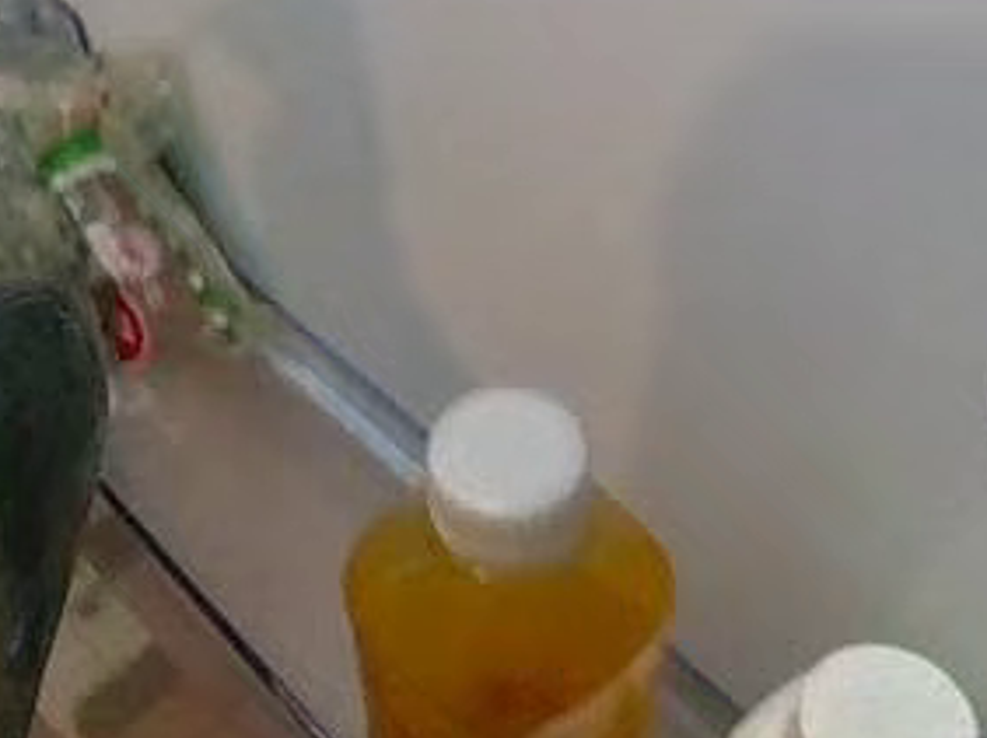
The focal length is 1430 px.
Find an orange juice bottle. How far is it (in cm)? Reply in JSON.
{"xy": [509, 641], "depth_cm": 27.8}
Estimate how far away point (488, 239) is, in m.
0.405
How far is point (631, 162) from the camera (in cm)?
33.9
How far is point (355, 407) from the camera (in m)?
0.520
